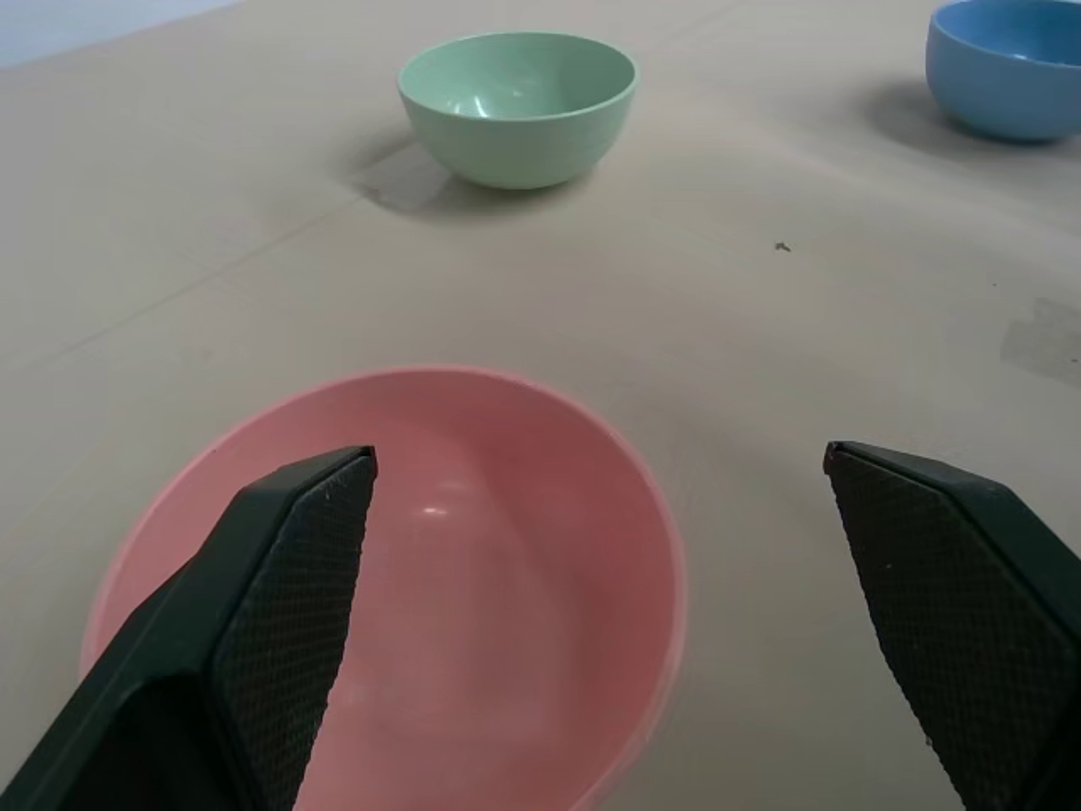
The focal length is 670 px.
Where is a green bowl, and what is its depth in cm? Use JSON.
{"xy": [519, 103], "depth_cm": 39.1}
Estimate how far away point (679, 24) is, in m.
0.536
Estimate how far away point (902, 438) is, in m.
0.241
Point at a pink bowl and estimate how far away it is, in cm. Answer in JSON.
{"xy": [441, 575], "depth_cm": 20.7}
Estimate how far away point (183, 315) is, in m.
0.305
